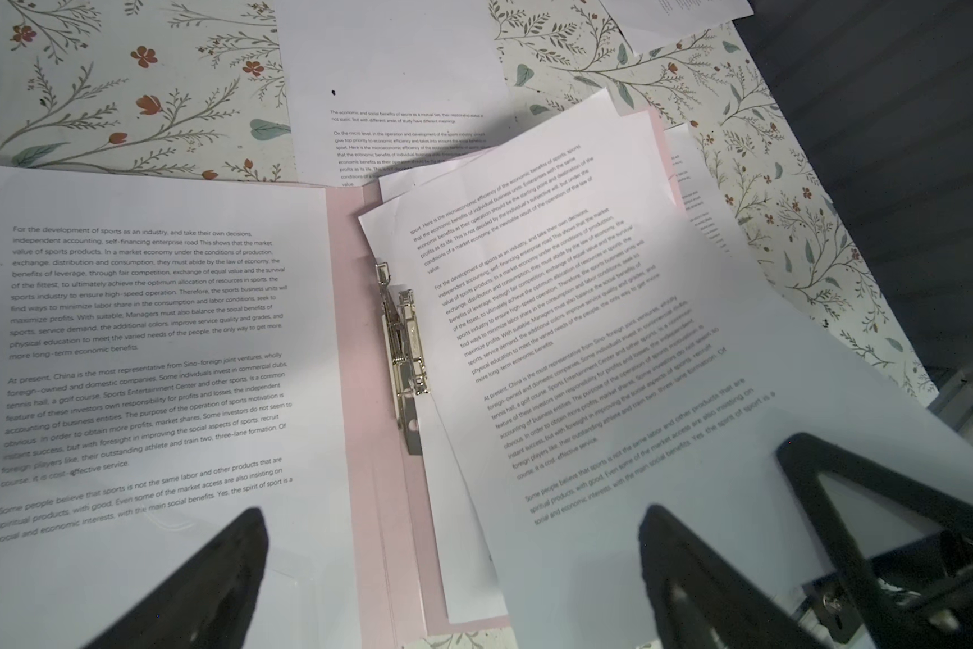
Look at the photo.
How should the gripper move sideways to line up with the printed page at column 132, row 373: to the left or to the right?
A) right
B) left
B)
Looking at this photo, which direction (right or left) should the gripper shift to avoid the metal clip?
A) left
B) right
B)
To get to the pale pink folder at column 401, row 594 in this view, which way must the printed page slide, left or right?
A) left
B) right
B)
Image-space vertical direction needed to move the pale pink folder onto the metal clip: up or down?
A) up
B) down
A)
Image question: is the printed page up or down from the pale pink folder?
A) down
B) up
B)
